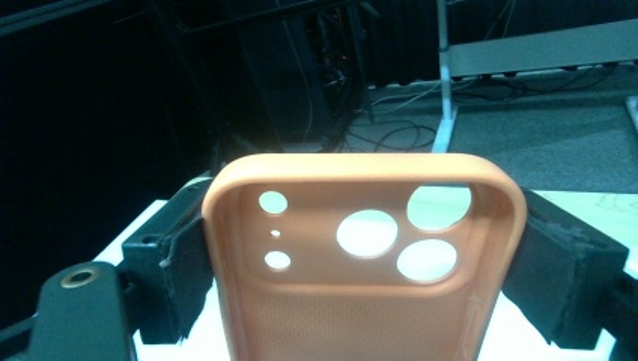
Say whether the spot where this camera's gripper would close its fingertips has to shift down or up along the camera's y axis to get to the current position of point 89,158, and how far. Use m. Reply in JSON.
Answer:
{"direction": "up", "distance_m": 0.078}

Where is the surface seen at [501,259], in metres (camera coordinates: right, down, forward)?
(0.045, 0.020, 0.080)

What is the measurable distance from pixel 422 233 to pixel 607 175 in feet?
5.02

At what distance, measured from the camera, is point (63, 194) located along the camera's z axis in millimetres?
1045

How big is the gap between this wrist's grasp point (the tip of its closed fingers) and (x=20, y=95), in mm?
1208

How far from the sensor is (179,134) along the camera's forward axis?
4.825ft

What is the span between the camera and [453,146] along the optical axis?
156.8 cm

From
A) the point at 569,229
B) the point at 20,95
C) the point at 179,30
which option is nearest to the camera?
the point at 569,229

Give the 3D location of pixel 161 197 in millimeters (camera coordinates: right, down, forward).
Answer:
(-676, 79, 1408)

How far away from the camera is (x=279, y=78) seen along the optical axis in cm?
152.6

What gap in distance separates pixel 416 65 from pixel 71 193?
1924 mm

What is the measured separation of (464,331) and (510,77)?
2.20m

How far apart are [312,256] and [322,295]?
0.043ft

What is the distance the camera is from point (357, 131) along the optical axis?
190.7cm

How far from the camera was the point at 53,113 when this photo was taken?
1006mm

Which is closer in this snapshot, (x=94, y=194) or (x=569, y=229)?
(x=569, y=229)

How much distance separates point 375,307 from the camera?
0.10 meters

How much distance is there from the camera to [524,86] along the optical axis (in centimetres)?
179.6

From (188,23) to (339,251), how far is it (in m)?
1.51

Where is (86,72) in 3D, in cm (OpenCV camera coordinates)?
(-77.4, -35.6, 108.4)

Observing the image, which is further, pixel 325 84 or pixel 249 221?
pixel 325 84

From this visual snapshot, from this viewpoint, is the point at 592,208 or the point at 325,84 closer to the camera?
the point at 592,208

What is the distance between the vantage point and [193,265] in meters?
0.07

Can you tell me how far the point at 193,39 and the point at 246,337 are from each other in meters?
1.47

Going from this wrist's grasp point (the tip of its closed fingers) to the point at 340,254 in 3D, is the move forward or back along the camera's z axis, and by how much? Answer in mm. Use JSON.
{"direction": "back", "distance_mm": 23}

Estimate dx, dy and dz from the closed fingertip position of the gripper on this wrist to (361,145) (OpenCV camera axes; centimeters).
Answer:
(22.9, -19.4, 167.7)

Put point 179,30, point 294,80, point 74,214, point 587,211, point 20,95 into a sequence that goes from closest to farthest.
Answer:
point 587,211, point 20,95, point 74,214, point 179,30, point 294,80
